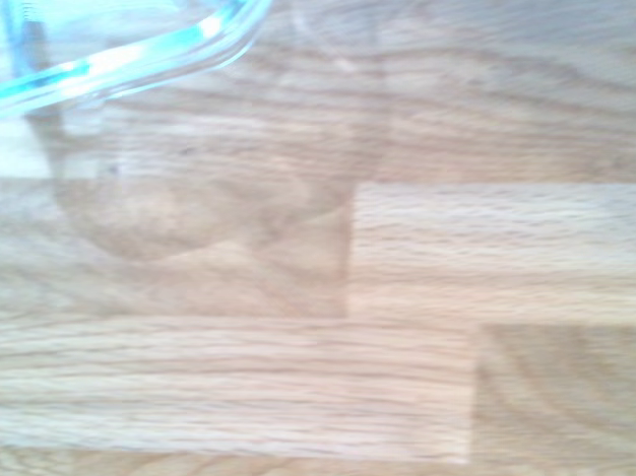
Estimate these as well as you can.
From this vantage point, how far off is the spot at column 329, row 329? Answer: around 22.3 centimetres
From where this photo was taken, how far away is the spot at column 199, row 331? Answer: around 22.5 centimetres
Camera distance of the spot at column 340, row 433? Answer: around 22.2 centimetres
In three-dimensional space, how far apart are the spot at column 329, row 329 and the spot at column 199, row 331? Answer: around 4.8 centimetres
